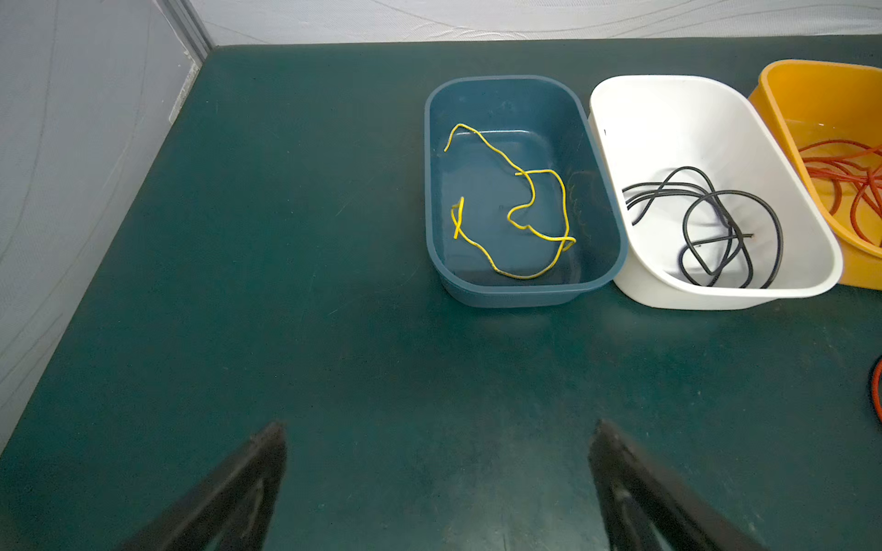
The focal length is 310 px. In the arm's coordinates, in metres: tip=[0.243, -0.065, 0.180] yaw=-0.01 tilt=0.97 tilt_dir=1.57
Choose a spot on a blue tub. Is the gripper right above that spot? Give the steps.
Blue tub: pixel (506, 104)
Going straight down, the gripper lands at: (436, 446)
Error right in the image ≈ 0.087 m
Error up in the image ≈ 0.331 m
Image right, in the arm's axes = (cos(yaw), sin(yaw)) = (cos(-0.01), sin(-0.01)) = (1.000, -0.010)
Image up, in the arm's axes = (-sin(yaw), cos(yaw)) = (0.010, 1.000)
Move = error right × image right + error up × image up = 0.087 × (1.000, -0.010) + 0.331 × (0.010, 1.000) = (0.090, 0.330) m
Goal = tip + move = (0.243, -0.065) + (0.090, 0.330) = (0.333, 0.265) m
Length of the move = √(0.090² + 0.330²) = 0.342 m
Lined up (within 0.02 m)? 0.342 ≥ 0.02, so no
